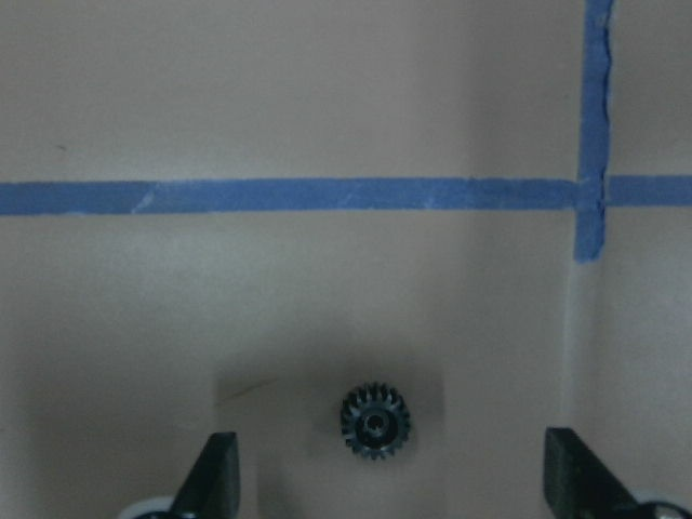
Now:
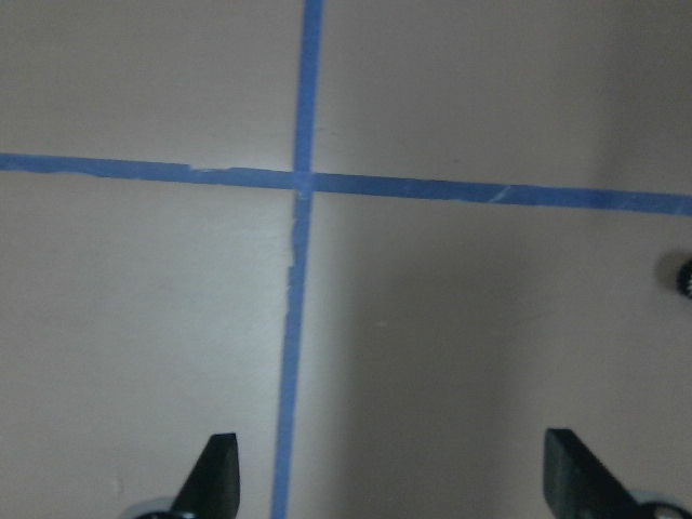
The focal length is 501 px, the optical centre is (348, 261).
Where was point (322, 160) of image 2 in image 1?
out of view
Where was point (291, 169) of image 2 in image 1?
out of view
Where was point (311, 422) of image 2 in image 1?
out of view
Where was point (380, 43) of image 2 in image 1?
out of view
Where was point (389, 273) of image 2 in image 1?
out of view
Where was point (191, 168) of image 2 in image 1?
out of view
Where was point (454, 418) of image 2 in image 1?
out of view
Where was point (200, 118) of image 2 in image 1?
out of view
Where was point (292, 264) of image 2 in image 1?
out of view
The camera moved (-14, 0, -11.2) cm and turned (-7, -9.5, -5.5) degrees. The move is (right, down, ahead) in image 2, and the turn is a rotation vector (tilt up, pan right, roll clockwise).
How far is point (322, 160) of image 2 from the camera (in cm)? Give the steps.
Match in image 1: out of view, so can't triangulate
Estimated depth ≈ 28.3 cm
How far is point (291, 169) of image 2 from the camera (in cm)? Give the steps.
Match in image 1: out of view, so can't triangulate
Estimated depth ≈ 28.7 cm
